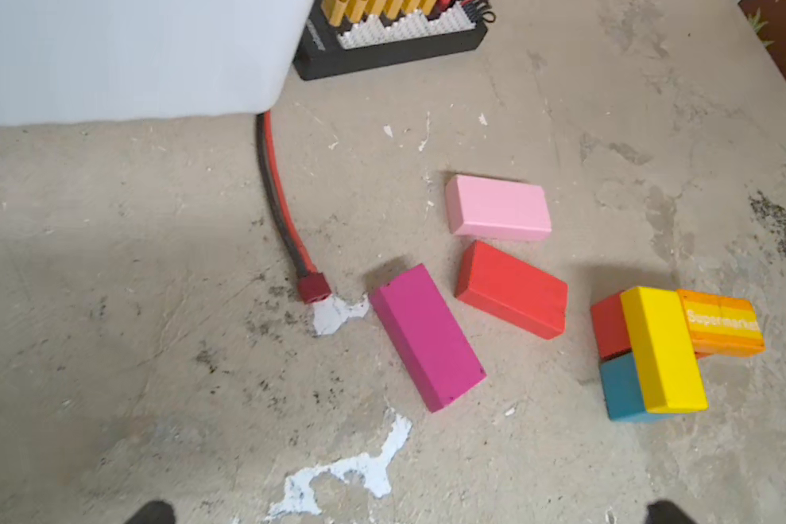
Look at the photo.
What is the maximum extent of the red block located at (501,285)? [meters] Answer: 0.063 m
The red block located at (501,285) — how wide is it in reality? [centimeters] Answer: 3.2 cm
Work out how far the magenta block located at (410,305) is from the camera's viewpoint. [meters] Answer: 0.255 m
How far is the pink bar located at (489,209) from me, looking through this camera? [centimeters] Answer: 30.0 cm
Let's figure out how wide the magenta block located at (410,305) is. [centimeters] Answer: 3.1 cm
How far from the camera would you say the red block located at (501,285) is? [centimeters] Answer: 28.0 cm
